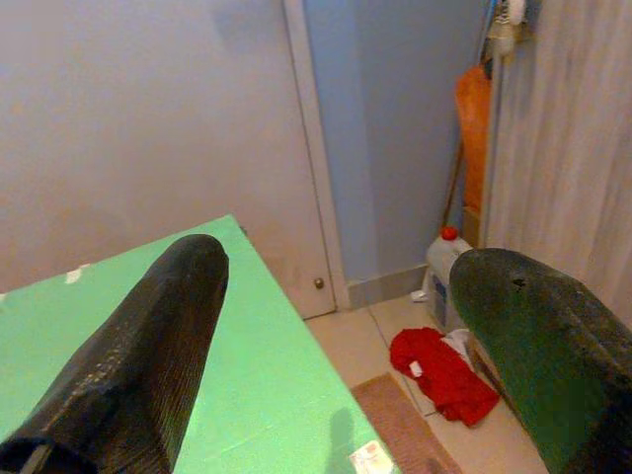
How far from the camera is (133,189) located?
33.16 inches

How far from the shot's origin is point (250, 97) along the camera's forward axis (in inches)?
31.94

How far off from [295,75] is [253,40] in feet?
0.34

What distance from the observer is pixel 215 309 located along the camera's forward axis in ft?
0.30

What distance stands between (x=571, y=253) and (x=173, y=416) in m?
0.59

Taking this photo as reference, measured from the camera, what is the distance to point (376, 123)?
2.883 ft

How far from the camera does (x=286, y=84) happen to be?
814 mm

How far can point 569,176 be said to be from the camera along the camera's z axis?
1.643ft

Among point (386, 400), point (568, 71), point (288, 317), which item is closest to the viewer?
point (288, 317)

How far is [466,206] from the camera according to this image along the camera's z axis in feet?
3.08

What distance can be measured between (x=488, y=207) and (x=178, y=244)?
70.2 centimetres

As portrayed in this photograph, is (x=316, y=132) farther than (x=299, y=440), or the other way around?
(x=316, y=132)

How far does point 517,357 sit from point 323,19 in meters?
0.82

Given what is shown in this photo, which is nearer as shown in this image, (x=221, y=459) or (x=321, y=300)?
(x=221, y=459)

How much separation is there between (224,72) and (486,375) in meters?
0.84

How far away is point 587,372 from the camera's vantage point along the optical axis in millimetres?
61

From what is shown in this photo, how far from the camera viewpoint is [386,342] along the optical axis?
100.1 cm

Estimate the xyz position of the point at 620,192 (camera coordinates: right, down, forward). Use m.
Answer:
(0.340, -0.048, 0.437)

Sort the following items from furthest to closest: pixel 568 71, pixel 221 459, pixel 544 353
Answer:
pixel 568 71 > pixel 221 459 > pixel 544 353

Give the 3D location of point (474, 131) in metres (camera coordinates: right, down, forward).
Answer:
(0.321, -0.208, 0.794)

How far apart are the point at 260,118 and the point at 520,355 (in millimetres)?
819

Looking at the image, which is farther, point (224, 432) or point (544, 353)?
point (224, 432)

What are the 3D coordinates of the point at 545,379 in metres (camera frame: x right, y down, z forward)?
(0.041, 0.026, 0.071)
